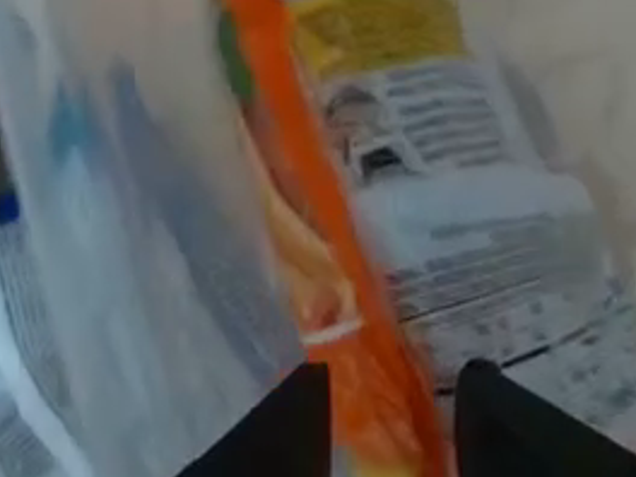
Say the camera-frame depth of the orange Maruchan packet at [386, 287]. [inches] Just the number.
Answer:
4.3
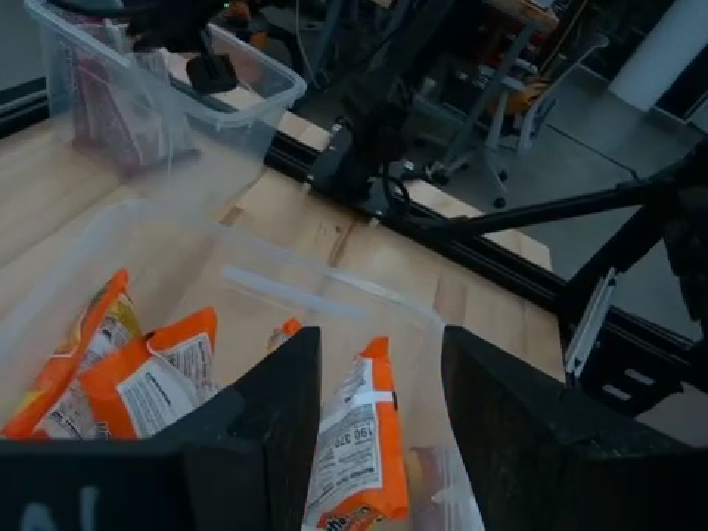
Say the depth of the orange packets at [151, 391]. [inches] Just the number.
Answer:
10.9
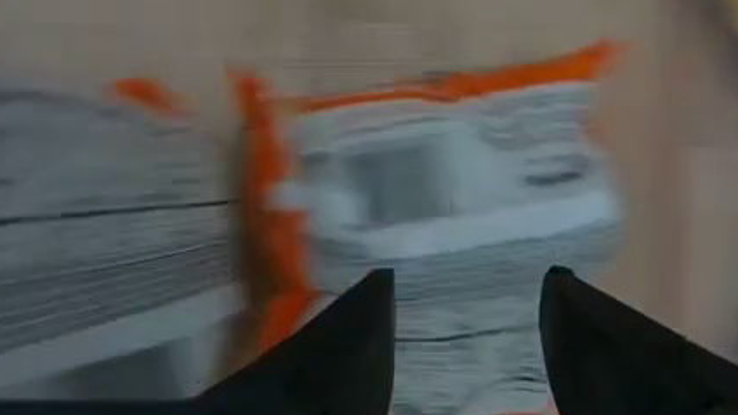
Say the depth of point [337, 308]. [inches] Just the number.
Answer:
3.5
